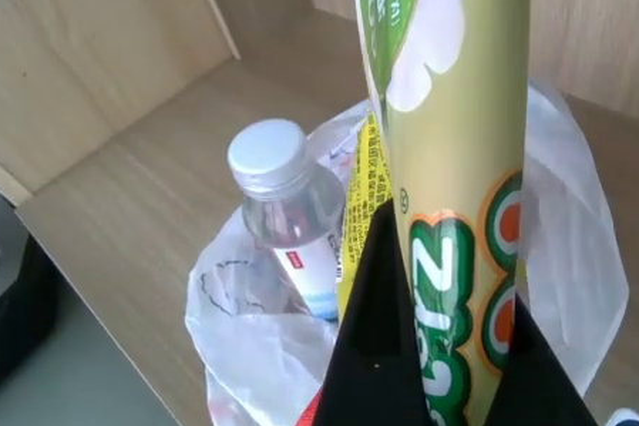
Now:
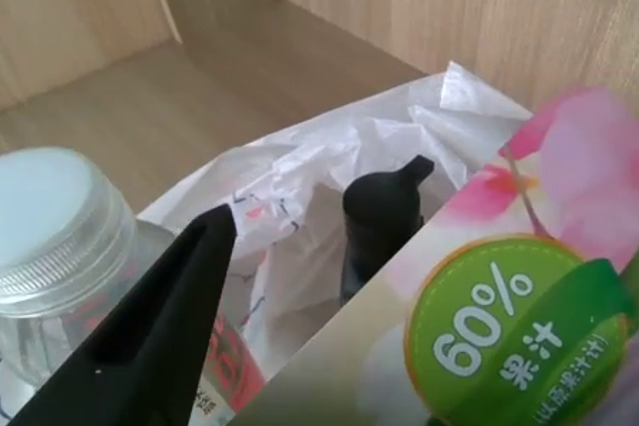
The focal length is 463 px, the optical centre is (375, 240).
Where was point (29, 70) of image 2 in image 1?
[133, 99]
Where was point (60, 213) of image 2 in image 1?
[281, 149]
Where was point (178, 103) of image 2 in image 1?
[250, 106]
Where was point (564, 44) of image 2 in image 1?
[545, 11]
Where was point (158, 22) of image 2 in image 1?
[219, 45]
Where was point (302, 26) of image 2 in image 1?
[333, 28]
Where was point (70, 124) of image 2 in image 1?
[173, 135]
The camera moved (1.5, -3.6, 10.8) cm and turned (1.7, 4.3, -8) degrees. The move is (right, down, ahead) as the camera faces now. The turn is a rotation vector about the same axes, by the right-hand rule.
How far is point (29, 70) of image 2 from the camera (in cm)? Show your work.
In image 1: (133, 99)
Lens distortion: small
Without the rotation = (133, 99) rotated by (-1.7, -4.3, 8) degrees = (112, 73)
Parallax in x = 112 - 29 = 83 px
Pixels from centre = 112 - 375 = -263 px
Depth = (focal length * move right - pixels from centre * move ahead) / parallax = (463 * 1.5 - (-263) * 10.8) / 83 = (694.5 - (-2840.4)) / 83 = 3534.9 / 83 = 42.6 cm
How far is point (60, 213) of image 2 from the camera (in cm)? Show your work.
In image 1: (281, 149)
Lens distortion: small
Without the rotation = (281, 149) rotated by (-1.7, -4.3, 8) degrees = (258, 147)
Parallax in x = 258 - 60 = 198 px
Pixels from centre = 258 - 375 = -117 px
Depth = (focal length * move right - pixels from centre * move ahead) / parallax = (463 * 1.5 - (-117) * 10.8) / 198 = (694.5 - (-1263.6)) / 198 = 1958.1 / 198 = 9.9 cm
